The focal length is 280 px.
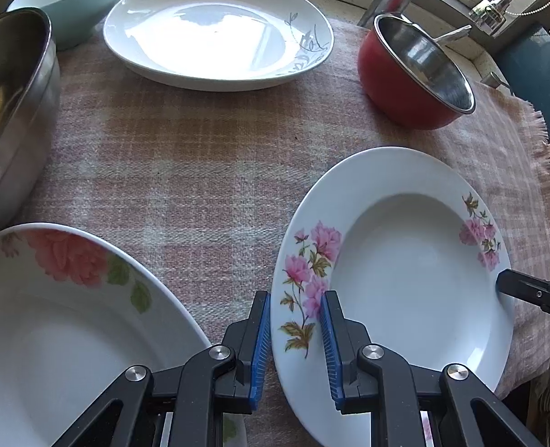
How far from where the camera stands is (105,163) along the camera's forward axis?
0.464 feet

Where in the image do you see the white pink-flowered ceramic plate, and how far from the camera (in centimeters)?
(411, 285), 16.3 centimeters

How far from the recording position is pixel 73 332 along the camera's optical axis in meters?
0.112

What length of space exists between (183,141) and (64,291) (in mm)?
108

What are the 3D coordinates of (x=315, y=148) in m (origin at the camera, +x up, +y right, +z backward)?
(0.050, 0.026, -0.181)

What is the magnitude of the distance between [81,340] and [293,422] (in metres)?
0.124

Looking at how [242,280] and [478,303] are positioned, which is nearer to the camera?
[242,280]

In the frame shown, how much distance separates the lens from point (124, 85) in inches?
6.17

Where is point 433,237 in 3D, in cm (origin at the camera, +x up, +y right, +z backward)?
(-1.0, 11.0, -17.2)

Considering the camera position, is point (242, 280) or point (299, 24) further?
point (299, 24)

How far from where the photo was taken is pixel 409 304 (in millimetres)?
160

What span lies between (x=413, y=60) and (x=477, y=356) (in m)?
0.267

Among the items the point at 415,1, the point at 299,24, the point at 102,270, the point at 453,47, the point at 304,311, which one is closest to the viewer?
the point at 102,270

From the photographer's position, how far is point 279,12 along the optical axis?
21.1 cm

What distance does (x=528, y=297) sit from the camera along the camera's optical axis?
0.443 ft

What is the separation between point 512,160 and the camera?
0.281 meters

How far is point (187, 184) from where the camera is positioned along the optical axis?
0.152 metres

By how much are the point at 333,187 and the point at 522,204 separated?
0.315 m
